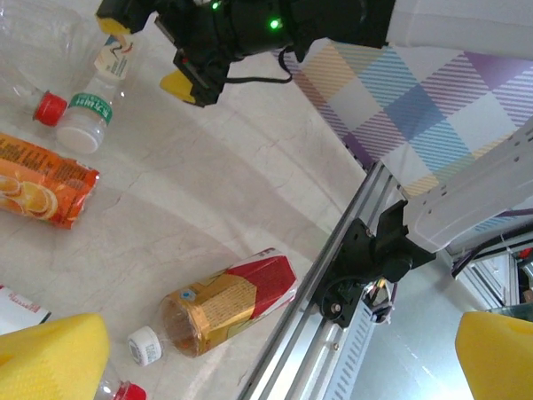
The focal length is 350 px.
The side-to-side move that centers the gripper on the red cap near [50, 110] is 8.5 inches to the left.
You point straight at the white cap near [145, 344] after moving 4.4 inches to the left and 6.5 inches down.
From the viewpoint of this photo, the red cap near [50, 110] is 12.8 inches away.
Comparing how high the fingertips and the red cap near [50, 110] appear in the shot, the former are lower.
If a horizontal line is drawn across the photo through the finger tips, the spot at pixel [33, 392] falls below it.
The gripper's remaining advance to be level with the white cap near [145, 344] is 5.5 inches.
